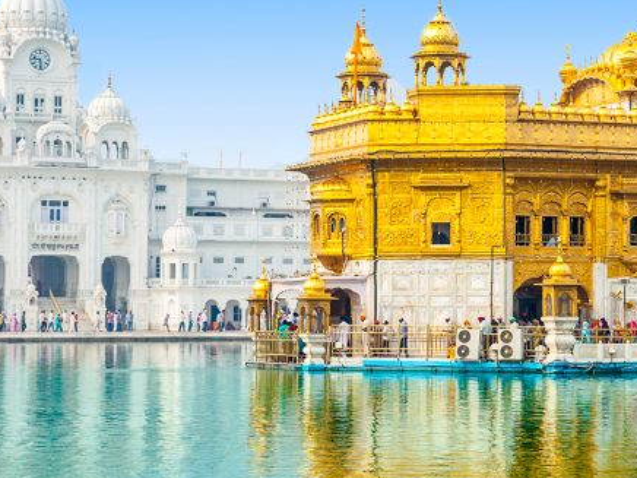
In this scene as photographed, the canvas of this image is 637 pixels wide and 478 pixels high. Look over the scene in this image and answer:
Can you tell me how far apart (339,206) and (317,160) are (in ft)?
6.95

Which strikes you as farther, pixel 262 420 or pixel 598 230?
pixel 598 230

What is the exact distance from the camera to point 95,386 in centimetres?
4092

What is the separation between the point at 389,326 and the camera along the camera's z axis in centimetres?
4376

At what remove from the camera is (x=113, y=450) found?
1041 inches

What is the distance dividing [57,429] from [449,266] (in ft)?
56.7

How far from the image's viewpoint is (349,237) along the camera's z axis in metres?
46.9

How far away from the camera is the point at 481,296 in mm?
45375

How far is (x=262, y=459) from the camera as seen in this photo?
82.2 ft

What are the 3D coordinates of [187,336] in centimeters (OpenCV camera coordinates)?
(-499, 374, 7619)

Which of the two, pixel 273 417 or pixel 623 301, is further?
pixel 623 301

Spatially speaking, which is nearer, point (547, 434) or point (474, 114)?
point (547, 434)

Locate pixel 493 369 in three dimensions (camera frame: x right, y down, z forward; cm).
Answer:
(361, 269, 4100)

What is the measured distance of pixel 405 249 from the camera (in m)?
45.6

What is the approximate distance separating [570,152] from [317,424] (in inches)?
717

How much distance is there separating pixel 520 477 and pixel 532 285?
23689 millimetres

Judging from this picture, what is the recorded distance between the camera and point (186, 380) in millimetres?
42680

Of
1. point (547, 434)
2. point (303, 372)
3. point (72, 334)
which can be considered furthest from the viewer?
point (72, 334)

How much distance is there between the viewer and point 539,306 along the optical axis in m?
47.0

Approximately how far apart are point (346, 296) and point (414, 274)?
2.46 metres

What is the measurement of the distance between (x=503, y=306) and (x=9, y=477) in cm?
2327

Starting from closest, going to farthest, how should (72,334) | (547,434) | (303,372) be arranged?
1. (547,434)
2. (303,372)
3. (72,334)

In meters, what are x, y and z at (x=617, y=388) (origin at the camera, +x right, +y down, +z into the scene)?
(5.61, 2.80, 37.09)
